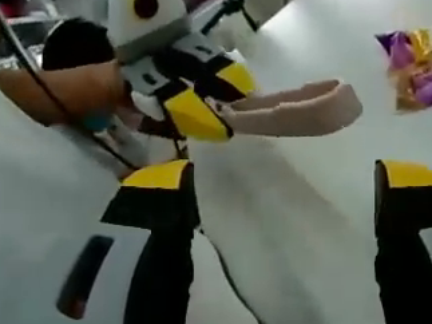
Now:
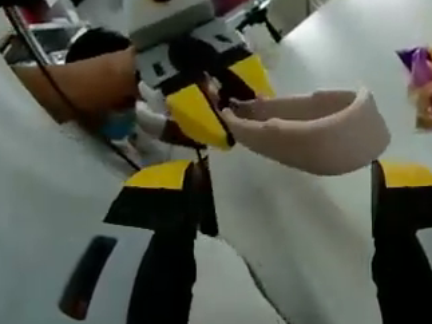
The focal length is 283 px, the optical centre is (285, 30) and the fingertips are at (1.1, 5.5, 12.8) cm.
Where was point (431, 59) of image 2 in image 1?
[410, 42]
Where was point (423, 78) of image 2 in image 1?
[402, 60]
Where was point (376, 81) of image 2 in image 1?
[355, 64]
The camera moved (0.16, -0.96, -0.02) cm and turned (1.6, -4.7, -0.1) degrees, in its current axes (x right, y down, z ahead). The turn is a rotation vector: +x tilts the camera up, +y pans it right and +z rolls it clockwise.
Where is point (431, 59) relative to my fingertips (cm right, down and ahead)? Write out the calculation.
Match in image 1: (410, 42)
Lens distortion: too large to triangulate
Depth by eye ≈ 25.8 cm
Right of the camera ≈ 14.8 cm
Down from the camera ≈ 2.9 cm
From the fingertips = (right, down, depth) - fingertips = (14.8, 2.9, 25.8) - (1.1, 5.5, 12.8) = (13.7, -2.6, 13.0) cm
Between the fingers? no
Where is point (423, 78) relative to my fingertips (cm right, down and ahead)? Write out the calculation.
Match in image 1: (402, 60)
Lens distortion: too large to triangulate
Depth by eye ≈ 24.6 cm
Right of the camera ≈ 13.2 cm
Down from the camera ≈ 4.6 cm
From the fingertips = (right, down, depth) - fingertips = (13.2, 4.6, 24.6) - (1.1, 5.5, 12.8) = (12.1, -0.9, 11.8) cm
Between the fingers? no
